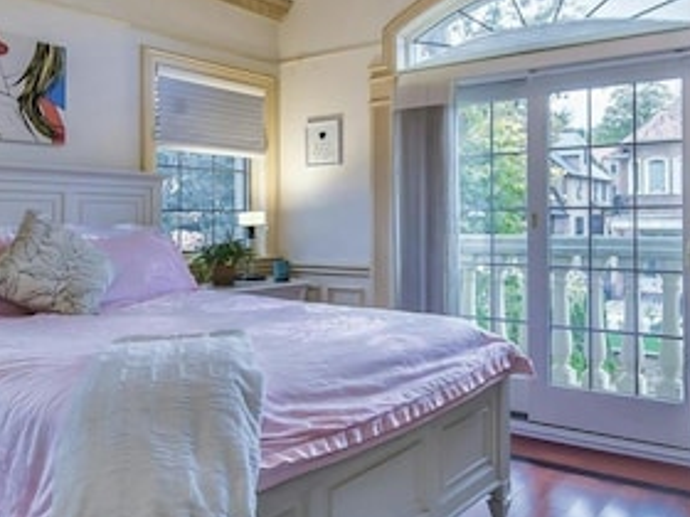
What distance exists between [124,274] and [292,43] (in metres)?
2.27

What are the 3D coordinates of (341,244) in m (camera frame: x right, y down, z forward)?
(0.00, -0.10, 4.50)

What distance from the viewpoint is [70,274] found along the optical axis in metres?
2.90

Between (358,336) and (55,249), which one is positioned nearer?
(358,336)

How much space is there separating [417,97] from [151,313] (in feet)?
6.65

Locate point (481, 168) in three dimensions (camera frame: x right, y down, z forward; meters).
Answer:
(0.82, -0.53, 3.87)

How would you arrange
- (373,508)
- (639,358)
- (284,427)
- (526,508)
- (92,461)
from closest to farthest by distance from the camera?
1. (92,461)
2. (284,427)
3. (373,508)
4. (526,508)
5. (639,358)

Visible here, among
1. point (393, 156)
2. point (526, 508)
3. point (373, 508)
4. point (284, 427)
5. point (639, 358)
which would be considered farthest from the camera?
point (393, 156)

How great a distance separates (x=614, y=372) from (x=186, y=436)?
270 cm

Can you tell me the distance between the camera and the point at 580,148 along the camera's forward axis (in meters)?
3.47

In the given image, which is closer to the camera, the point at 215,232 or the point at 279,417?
the point at 279,417

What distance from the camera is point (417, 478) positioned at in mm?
2117

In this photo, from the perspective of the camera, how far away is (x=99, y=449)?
1.34 meters

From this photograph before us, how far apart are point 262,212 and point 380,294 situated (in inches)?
41.6

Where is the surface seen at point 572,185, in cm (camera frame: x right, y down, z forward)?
(125, -40, 352)

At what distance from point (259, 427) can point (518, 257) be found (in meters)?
2.56

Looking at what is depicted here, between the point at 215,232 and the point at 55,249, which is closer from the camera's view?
the point at 55,249

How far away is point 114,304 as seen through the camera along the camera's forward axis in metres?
3.12

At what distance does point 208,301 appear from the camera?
3.14 metres

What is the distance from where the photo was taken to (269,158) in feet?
15.7

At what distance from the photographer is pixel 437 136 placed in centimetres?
392

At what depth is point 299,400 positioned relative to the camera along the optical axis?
66.6 inches

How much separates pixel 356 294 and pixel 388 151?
37.6 inches
